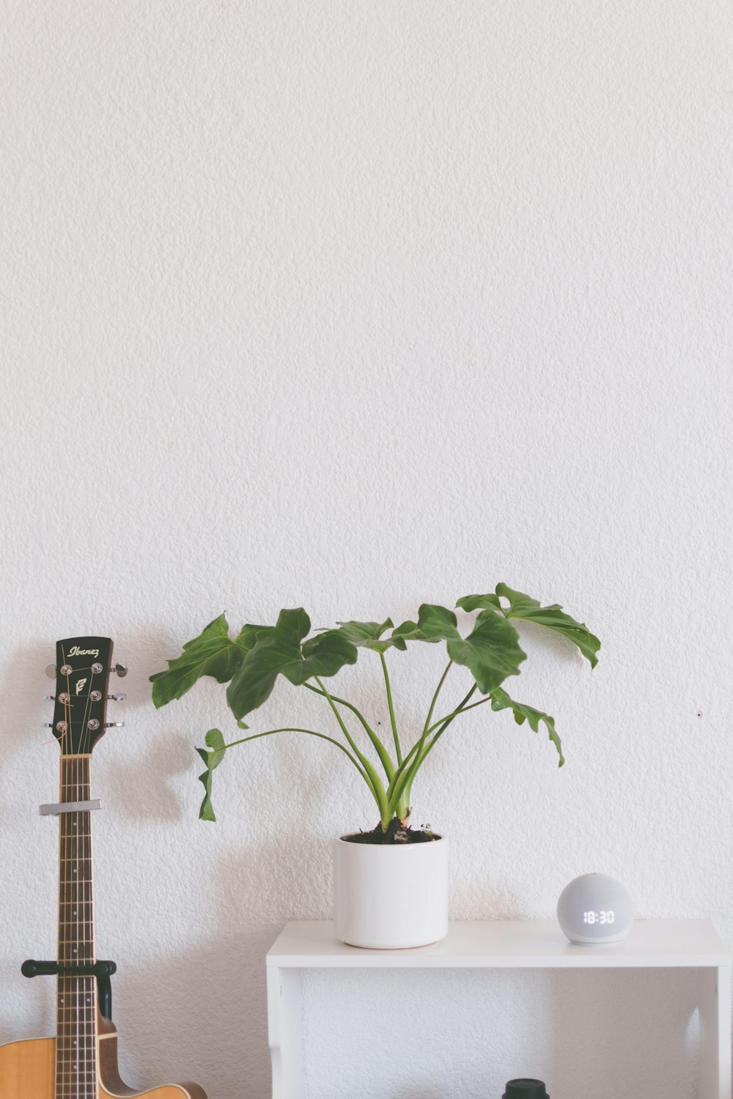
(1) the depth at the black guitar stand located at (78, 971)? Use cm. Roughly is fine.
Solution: It's 206 centimetres away.
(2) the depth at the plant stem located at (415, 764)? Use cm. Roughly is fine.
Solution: It's 205 centimetres away.
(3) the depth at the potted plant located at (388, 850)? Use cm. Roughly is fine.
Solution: It's 200 centimetres away.
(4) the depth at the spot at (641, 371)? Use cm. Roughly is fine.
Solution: It's 220 centimetres away.
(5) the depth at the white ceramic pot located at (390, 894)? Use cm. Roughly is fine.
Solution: It's 199 centimetres away.
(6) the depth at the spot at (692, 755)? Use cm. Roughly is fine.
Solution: It's 216 centimetres away.
